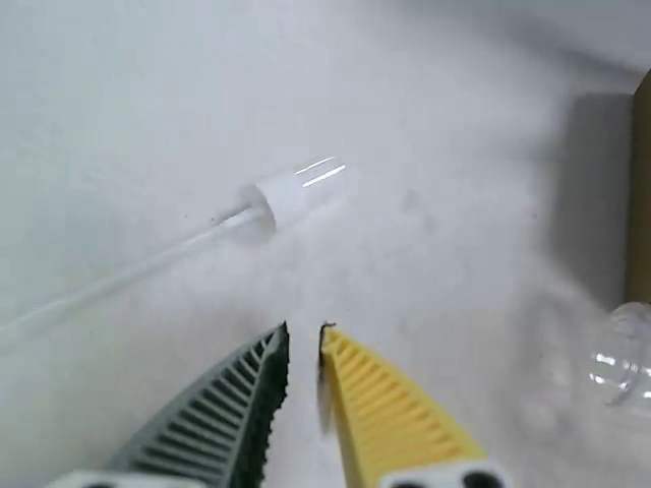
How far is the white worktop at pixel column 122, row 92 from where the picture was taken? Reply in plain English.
The camera is separated from the white worktop at pixel column 122, row 92 by 26.8 cm.
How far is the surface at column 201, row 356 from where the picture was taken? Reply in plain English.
The camera is separated from the surface at column 201, row 356 by 18.5 cm.
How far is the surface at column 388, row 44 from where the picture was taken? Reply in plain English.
The camera is separated from the surface at column 388, row 44 by 30.1 cm.
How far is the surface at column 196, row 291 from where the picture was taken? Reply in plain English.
The camera is separated from the surface at column 196, row 291 by 20.2 cm.
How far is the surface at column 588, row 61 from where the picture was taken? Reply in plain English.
The camera is separated from the surface at column 588, row 61 by 29.6 cm.
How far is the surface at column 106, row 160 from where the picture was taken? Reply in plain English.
The camera is separated from the surface at column 106, row 160 by 23.9 cm.
